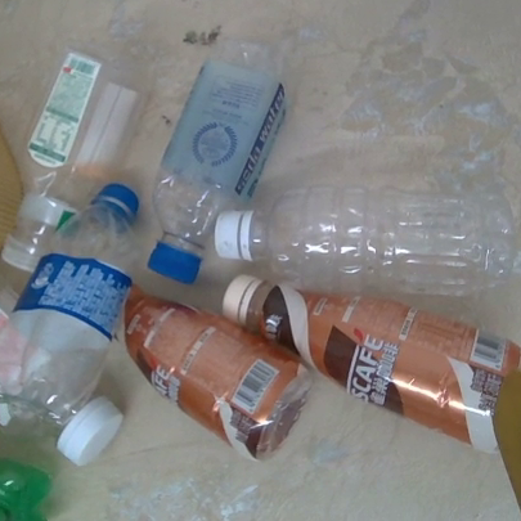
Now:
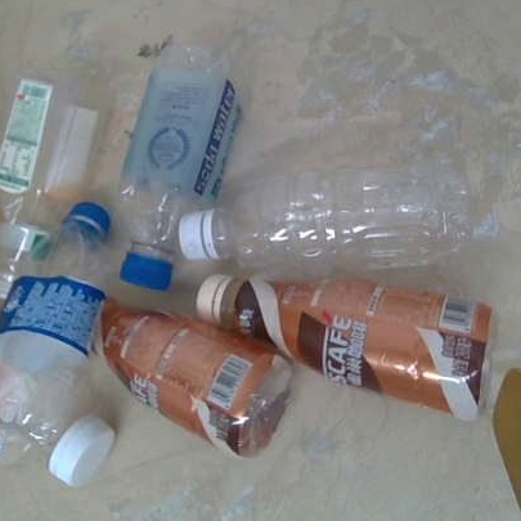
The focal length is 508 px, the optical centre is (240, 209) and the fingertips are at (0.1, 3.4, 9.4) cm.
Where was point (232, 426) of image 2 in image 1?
[252, 429]
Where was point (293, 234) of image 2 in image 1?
[335, 249]
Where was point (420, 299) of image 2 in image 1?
[452, 329]
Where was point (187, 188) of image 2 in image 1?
[228, 187]
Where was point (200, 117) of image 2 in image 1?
[250, 117]
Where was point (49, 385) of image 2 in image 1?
[70, 366]
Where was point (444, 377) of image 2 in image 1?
[469, 408]
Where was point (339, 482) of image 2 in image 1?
[342, 492]
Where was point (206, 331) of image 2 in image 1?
[230, 330]
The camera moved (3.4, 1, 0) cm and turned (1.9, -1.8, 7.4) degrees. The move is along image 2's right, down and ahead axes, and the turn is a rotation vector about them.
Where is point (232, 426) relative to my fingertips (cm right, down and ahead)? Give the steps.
Same point in image 1: (252, 429)
Lens distortion: small
Corrected for the turn = (252, 429) rotated by (-1.9, 1.8, -7.4) degrees = (298, 445)
Disparity in x = 298 - 232 = 66 px
Pixels from centre = 298 - 240 = 58 px
Depth = (focal length · move right - pixels from centre · move ahead) / disparity = (508 · 3.4 - 58 · 0) / 66 = (1727.2 - 0) / 66 = 1727.2 / 66 = 26.2 cm
Right of the camera = (x - centre x) · depth / focal length = (232 - 240) · 26.2 / 508 = -0.4 cm
Down from the camera = (y - centre y) · depth / focal length = (426 - 209) · 26.2 / 508 = 11.2 cm
Offset = (right, down, depth) - fingertips = (-0.4, 11.2, 26.2) - (0.1, 3.4, 9.4) = (-0.5, 7.8, 16.8) cm
Between the fingers? no
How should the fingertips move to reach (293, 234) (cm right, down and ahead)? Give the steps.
Same point in image 1: (335, 249)
Lens distortion: small
Corrected for the turn = (335, 249) rotated by (-1.9, 1.8, -7.4) degrees = (357, 253)
Disparity in x = 357 - 293 = 64 px
Pixels from centre = 357 - 240 = 117 px
Depth = (focal length · move right - pixels from centre · move ahead) / disparity = (508 · 3.4 - 117 · 0) / 64 = (1727.2 - 0) / 64 = 1727.2 / 64 = 27.0 cm
Right of the camera = (x - centre x) · depth / focal length = (293 - 240) · 27.0 / 508 = 2.8 cm
Down from the camera = (y - centre y) · depth / focal length = (234 - 209) · 27.0 / 508 = 1.3 cm
Offset = (right, down, depth) - fingertips = (2.8, 1.3, 27.0) - (0.1, 3.4, 9.4) = (2.7, -2.1, 17.6) cm
Between the fingers? no
